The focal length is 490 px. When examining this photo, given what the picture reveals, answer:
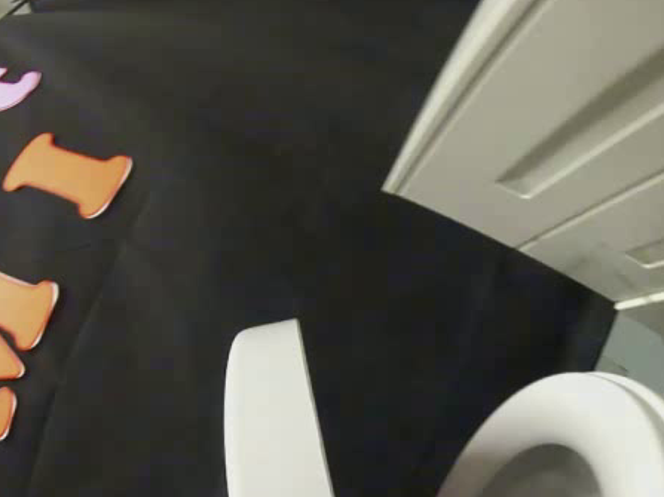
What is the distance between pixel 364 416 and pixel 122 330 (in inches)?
21.00

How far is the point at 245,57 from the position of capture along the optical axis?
3.547 feet

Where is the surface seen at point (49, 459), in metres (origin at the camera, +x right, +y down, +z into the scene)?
(-0.617, 0.462, 0.818)

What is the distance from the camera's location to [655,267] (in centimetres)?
33.7

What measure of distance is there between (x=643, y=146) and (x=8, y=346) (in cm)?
110.8

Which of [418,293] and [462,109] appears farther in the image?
[418,293]

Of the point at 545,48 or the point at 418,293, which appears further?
the point at 418,293

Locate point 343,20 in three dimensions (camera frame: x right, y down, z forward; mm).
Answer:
(20, -694, 1136)

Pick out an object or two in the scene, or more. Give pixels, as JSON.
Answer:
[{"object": "toilet lid", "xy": [278, 462]}]

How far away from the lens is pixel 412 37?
1.14 m

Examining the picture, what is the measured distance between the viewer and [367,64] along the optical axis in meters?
1.11

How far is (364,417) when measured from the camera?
3.022 ft

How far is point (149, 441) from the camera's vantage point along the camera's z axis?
0.86 m

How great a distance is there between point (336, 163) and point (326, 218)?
144mm

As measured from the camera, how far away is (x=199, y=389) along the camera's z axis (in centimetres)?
89.4

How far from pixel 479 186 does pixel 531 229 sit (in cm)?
6.9

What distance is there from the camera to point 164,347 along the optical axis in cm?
90.5

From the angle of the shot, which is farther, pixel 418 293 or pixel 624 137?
pixel 418 293
